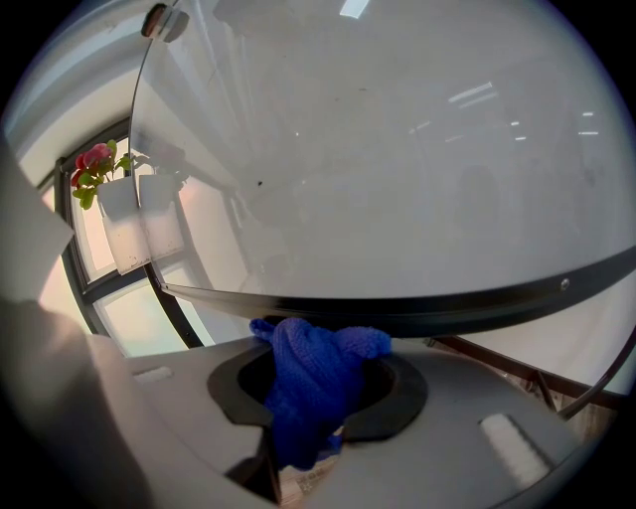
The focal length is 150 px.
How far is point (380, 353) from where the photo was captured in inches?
2.58
